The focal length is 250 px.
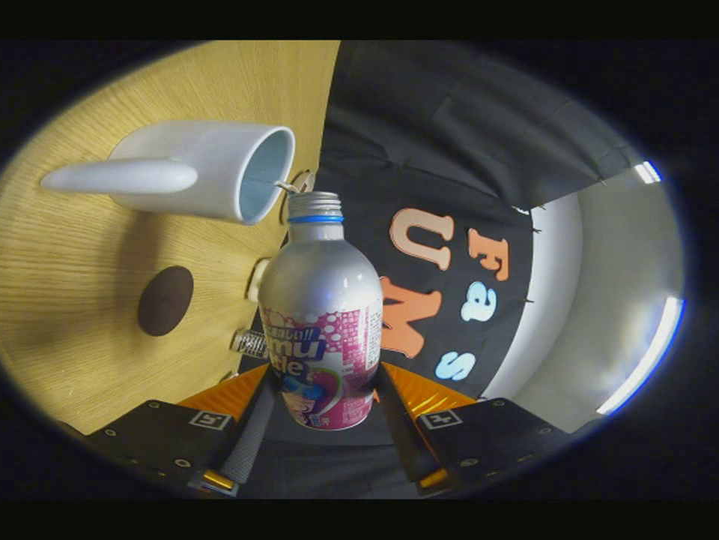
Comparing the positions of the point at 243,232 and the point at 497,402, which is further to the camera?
the point at 243,232

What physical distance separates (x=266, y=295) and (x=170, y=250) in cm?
18.7

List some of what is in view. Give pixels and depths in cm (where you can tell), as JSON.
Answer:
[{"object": "dark round coaster", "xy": [165, 300], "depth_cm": 22.0}, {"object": "black booth cloth", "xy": [449, 135], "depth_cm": 62.4}, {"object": "wooden table", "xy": [82, 247]}, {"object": "white cup", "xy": [209, 171]}, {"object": "silver bottle", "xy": [320, 300], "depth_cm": 10.0}]

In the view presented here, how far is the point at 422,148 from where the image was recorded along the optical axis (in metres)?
0.701

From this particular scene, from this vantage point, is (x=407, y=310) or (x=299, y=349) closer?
(x=299, y=349)

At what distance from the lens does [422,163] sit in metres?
0.761

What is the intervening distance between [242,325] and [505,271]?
1.030 meters

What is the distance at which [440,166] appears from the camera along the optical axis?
0.765 m

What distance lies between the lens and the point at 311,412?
0.115 meters

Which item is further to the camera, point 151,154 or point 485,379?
point 485,379

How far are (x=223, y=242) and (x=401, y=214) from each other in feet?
2.235

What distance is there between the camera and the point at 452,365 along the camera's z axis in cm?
91.6

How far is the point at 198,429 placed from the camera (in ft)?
0.175

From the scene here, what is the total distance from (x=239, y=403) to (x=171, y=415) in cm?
3.3

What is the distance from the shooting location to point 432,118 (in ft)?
1.891

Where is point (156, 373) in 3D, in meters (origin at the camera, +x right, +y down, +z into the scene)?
(-0.276, 0.165, 0.223)

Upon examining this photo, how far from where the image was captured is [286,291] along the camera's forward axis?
0.101m

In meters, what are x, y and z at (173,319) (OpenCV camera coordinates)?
(-0.244, 0.074, 0.251)
